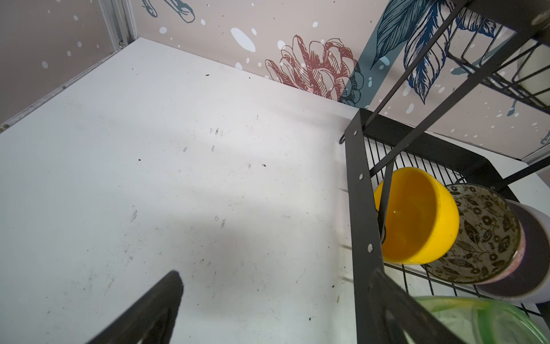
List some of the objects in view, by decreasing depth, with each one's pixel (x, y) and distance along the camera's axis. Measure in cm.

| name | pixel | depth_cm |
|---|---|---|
| leaf patterned bowl | [487, 247] | 24.0 |
| yellow bowl | [422, 221] | 23.0 |
| black metal dish rack | [421, 128] | 19.4 |
| green transparent bowl | [474, 321] | 13.8 |

